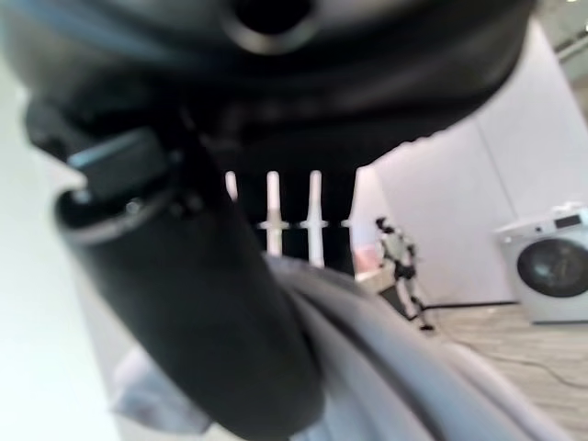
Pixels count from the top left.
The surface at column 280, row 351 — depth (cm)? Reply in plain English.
From the lens, the surface at column 280, row 351 is about 7.5 cm away.
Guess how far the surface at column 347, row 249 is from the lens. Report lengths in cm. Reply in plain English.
The surface at column 347, row 249 appears at a camera distance of 15.2 cm.
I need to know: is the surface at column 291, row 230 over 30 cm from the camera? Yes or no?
no
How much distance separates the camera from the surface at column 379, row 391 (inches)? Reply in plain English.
The surface at column 379, row 391 sits 3.3 in from the camera.
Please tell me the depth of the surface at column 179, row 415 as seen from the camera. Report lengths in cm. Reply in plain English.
From the viewpoint of this photo, the surface at column 179, row 415 is 9.6 cm away.
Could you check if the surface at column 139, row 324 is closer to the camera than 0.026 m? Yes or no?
no
